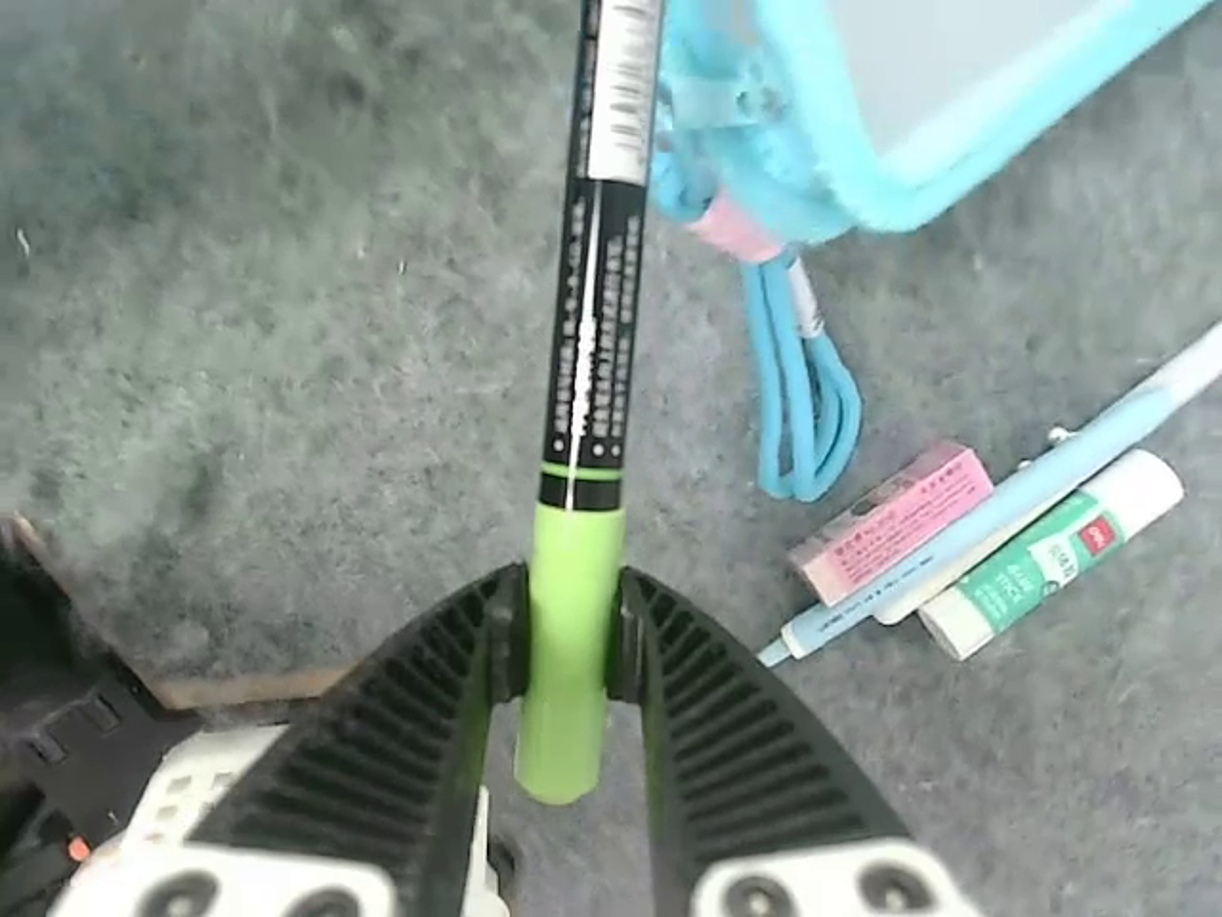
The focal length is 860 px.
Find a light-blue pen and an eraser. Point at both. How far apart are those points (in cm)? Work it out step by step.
Light-blue pen: at (1033, 488), depth ≈ 25.2 cm
Eraser: at (888, 522), depth ≈ 24.4 cm
Offset in the image plane ≈ 4.5 cm
Depth offset = 25.2 − 24.4 = 0.8 cm
Distance = √(offset in the image plane² + depth offset²) = √(4.5² + 0.8²) = 4.6 cm
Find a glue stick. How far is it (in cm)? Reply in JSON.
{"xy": [1049, 553], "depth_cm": 25.0}
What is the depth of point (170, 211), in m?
0.215
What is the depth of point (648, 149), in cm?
12.0
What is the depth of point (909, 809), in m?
0.278
